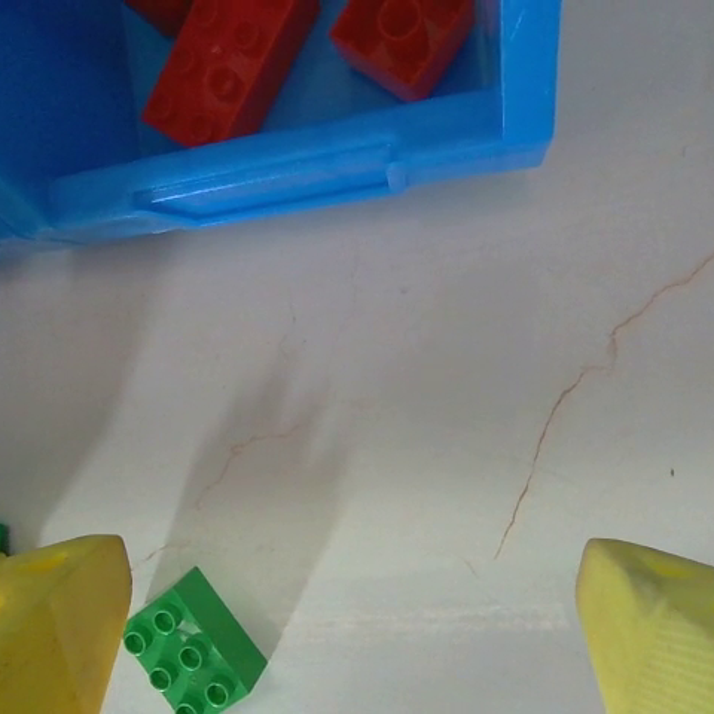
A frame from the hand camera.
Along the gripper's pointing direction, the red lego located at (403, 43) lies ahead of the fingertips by 12.9 cm.
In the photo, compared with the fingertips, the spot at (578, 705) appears lower.
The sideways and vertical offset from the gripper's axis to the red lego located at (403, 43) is 1.4 cm right and 7.8 cm up.
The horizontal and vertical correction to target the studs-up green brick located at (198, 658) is 5.6 cm left and 12.0 cm down.
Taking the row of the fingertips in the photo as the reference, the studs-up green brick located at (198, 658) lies below it.
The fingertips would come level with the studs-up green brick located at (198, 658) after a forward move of 7.0 cm.
